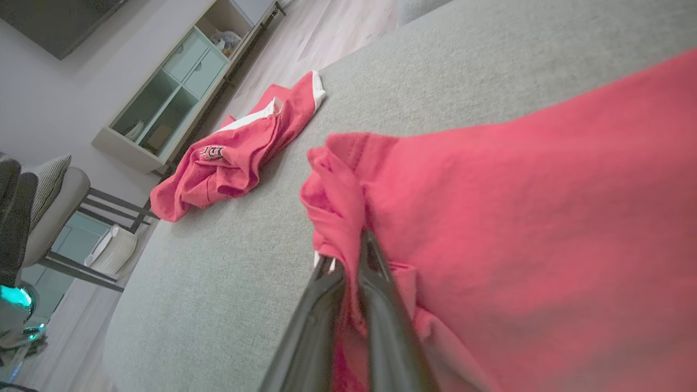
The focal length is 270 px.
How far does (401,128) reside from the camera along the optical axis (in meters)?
0.190

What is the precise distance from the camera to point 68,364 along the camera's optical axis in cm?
143.6

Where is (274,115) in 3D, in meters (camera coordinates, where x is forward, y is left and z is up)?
(0.278, 0.078, 0.106)

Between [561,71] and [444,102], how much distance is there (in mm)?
63

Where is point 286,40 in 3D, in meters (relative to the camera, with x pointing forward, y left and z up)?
(2.070, 0.489, 1.392)

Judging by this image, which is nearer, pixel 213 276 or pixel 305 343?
pixel 305 343

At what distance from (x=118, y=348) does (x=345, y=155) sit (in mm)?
412

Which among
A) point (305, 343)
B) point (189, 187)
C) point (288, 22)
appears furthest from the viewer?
point (288, 22)

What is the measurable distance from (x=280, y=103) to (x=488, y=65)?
0.202 metres

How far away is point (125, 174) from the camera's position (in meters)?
1.790

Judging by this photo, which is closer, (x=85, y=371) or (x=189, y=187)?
(x=189, y=187)

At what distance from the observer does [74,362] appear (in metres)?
1.401

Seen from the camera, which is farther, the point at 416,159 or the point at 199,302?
the point at 199,302

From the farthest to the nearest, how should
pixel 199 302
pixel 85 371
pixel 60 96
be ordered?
pixel 60 96 > pixel 85 371 > pixel 199 302

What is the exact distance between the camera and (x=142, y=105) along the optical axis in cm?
178.0

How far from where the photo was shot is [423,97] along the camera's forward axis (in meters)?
0.193

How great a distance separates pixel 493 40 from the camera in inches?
7.15

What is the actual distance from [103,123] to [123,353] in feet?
6.774

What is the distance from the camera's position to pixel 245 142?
11.45 inches

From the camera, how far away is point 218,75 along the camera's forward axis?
199.1cm

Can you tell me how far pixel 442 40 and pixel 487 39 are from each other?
45 millimetres

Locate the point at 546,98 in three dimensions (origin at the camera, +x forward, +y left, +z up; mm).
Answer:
(135, -102, 62)
